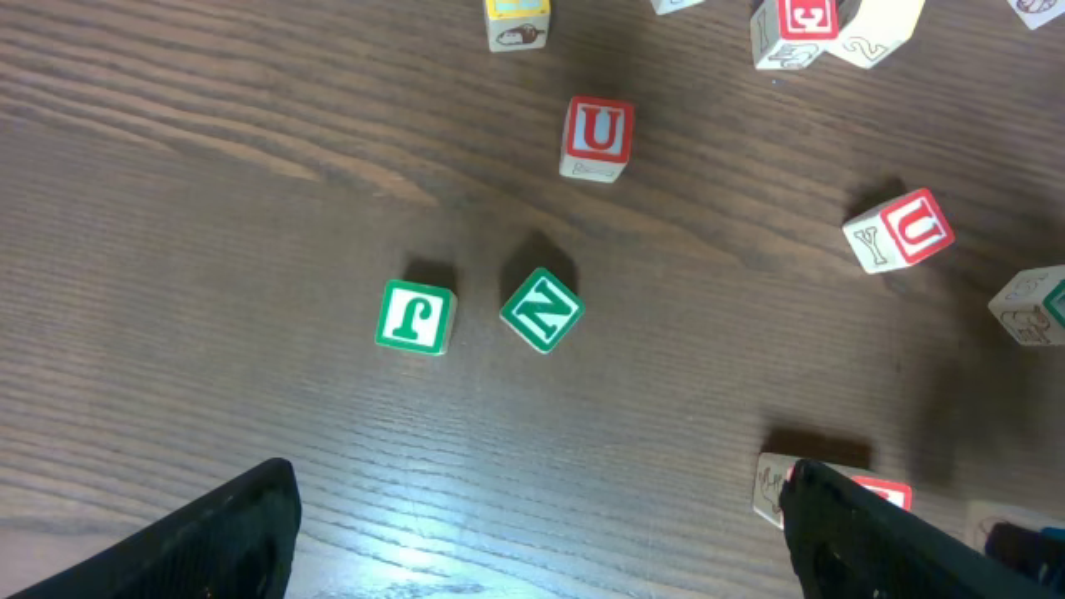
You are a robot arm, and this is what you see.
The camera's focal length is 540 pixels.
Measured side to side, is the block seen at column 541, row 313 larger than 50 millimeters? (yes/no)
No.

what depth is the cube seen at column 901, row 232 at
26.0 centimeters.

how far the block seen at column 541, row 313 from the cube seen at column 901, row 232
17.9 centimeters.

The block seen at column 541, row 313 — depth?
24.6 centimeters.

